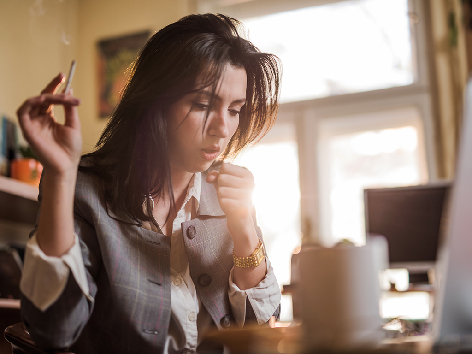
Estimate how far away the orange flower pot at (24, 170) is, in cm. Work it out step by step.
Edges: (10, 169), (42, 169)
True size ≈ 14.3 cm
Apparent size = 42 − 10 = 32 px
Focal length ≈ 380 px
Depth = focal length × true size / apparent size = 380 × 14.3 / 32 = 169.8 cm
